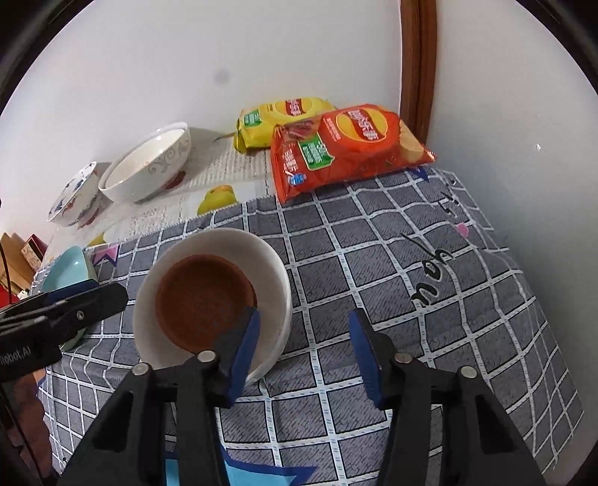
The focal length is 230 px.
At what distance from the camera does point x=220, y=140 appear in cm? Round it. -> 39 cm
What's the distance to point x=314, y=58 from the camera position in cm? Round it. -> 32 cm
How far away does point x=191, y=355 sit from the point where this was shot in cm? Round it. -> 14 cm
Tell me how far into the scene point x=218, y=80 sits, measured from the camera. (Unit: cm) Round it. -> 32 cm
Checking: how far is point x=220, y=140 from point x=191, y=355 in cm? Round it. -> 40 cm
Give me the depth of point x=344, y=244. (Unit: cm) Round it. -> 21 cm
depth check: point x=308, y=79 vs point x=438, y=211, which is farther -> point x=308, y=79
